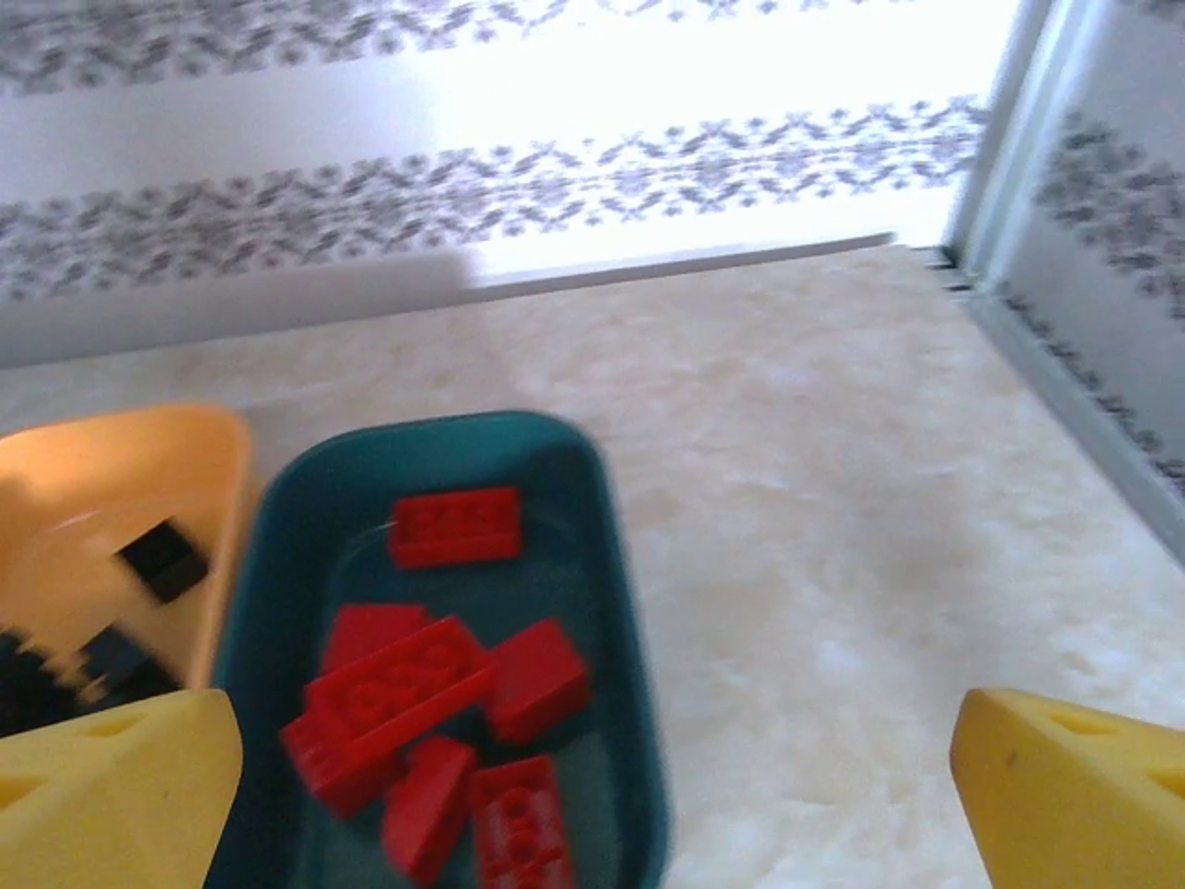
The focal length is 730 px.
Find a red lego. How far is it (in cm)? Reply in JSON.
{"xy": [467, 526], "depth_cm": 37.7}
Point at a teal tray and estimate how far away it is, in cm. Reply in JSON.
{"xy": [319, 538], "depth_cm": 37.2}
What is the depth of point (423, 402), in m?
0.48
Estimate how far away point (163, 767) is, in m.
0.08
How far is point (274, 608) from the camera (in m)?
0.32
